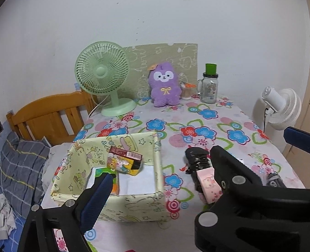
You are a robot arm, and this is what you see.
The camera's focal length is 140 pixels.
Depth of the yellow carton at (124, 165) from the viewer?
Approx. 29.1 centimetres
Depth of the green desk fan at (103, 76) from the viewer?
Approx. 46.5 centimetres
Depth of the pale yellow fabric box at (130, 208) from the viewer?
Approx. 18.1 centimetres
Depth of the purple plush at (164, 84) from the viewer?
Approx. 60.5 centimetres
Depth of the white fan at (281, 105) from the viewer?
Approx. 56.8 centimetres
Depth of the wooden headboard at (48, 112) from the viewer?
Approx. 72.7 centimetres
